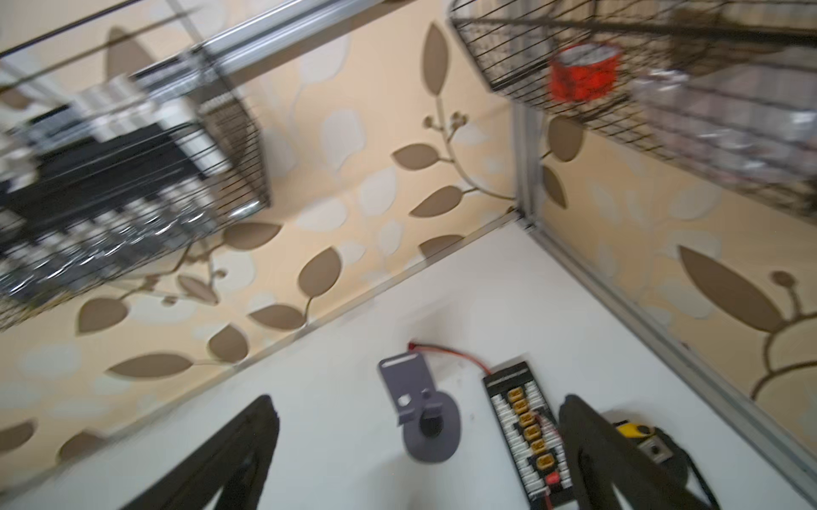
The horizontal and vertical correction to target the empty grey stand at (419, 411) is 0.4 cm to the right and 24.1 cm down.
Along the gripper's pointing direction, the empty grey stand at (419, 411) lies ahead of the fingertips by 16.8 cm.
